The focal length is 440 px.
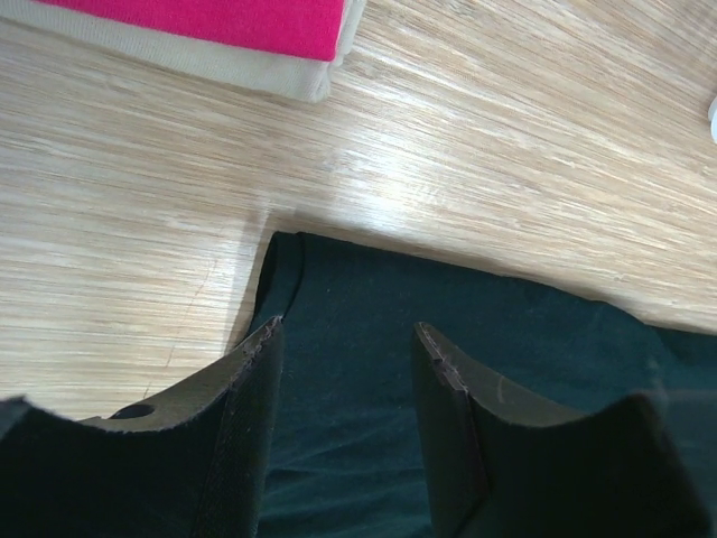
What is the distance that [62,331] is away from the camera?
0.167 m

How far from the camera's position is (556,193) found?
0.204 metres

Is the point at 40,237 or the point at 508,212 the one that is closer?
the point at 40,237

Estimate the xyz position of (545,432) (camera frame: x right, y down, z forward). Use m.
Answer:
(0.020, 0.017, 0.047)

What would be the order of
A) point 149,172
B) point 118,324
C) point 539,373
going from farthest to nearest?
point 539,373
point 118,324
point 149,172

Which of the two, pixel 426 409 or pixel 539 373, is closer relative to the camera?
pixel 426 409

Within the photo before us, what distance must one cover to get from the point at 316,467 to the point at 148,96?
0.655 ft

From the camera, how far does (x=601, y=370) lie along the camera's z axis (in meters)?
0.283

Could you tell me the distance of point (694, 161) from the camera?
0.219 m

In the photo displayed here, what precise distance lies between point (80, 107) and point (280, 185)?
6.5 centimetres

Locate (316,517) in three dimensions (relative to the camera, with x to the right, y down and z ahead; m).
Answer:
(-0.029, 0.165, 0.293)

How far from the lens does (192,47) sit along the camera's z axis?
11.1 cm

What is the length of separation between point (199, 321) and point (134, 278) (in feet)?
0.105

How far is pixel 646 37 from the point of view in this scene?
0.172 meters

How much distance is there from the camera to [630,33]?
0.169 m

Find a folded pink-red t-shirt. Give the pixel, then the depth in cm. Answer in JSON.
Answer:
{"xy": [224, 17], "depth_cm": 10.2}

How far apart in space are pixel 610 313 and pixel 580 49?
148mm

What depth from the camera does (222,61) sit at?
0.117 m
